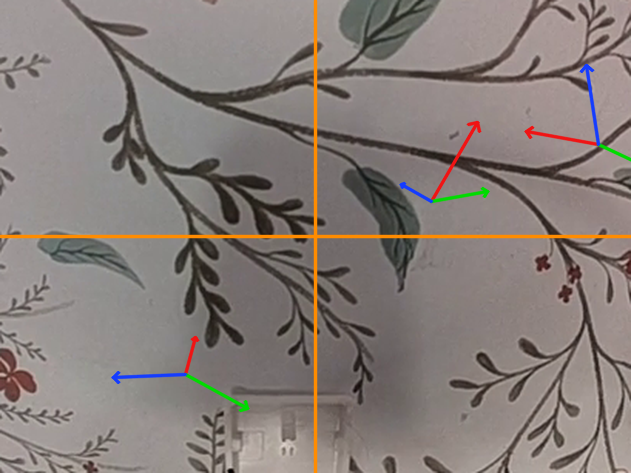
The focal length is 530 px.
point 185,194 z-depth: 0.105 meters
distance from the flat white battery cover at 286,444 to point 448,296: 0.051 meters
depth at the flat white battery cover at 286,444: 0.118 meters
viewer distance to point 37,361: 0.108 meters
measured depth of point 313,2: 0.099 meters
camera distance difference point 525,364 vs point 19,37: 0.025 meters
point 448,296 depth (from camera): 0.114 meters
